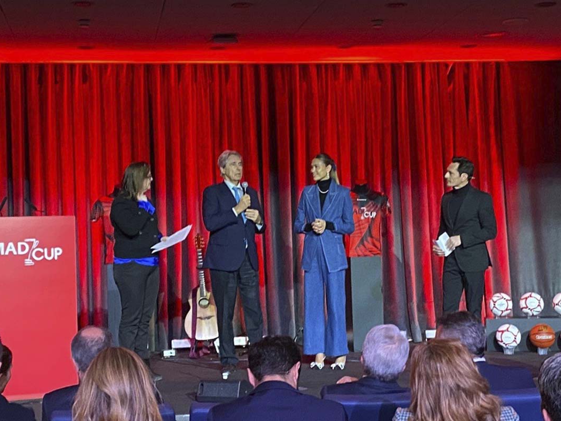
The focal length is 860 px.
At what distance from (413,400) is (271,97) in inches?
254

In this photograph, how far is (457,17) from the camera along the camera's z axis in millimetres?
6950

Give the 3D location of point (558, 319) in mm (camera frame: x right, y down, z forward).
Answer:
(2386, 933, 7395)

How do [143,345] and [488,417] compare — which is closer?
[488,417]

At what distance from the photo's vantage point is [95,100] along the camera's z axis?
26.9ft

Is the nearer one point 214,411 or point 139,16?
point 214,411

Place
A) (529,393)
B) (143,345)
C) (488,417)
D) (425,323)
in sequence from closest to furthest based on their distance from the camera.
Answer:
1. (488,417)
2. (529,393)
3. (143,345)
4. (425,323)

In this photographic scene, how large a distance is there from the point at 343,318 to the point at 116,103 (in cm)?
342

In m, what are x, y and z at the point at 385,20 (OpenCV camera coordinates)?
(0.85, -1.54, 6.97)

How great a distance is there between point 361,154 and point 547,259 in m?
2.22

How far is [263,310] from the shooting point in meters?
8.26

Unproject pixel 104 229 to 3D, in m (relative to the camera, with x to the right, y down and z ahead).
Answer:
(-1.55, 0.17, 7.55)

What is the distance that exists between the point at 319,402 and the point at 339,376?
3.52 metres

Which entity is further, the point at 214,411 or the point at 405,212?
the point at 405,212

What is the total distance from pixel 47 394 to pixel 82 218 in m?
5.30

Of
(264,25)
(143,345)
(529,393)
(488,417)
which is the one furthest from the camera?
(264,25)

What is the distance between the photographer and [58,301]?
18.4 ft

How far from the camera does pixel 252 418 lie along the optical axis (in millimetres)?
2538

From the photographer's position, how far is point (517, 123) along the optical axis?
886cm

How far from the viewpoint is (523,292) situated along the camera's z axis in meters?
8.79

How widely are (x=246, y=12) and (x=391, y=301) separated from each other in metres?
3.35

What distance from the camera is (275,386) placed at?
265 centimetres

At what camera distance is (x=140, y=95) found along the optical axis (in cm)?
831
